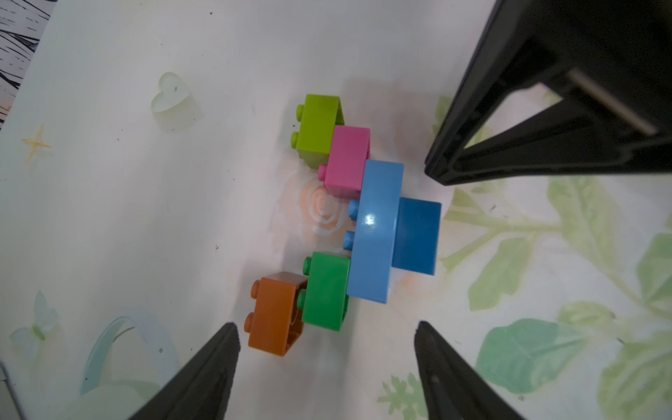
Could you tell me whether the green brick located at column 323, row 299 would fit into a gap 10 mm wide?
=> no
